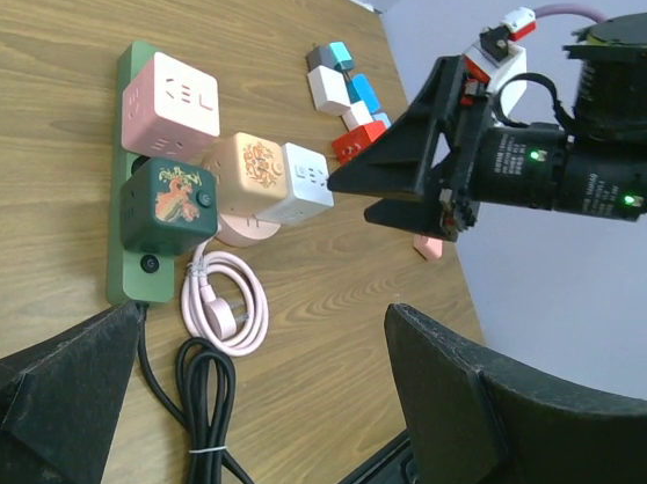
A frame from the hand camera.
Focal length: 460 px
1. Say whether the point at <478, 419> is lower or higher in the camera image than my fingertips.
Lower
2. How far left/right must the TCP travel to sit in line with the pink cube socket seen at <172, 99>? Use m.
0.075 m left
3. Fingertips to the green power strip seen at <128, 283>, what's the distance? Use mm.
227 mm
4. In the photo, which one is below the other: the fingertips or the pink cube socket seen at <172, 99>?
The fingertips
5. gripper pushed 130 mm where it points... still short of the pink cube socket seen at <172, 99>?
Yes
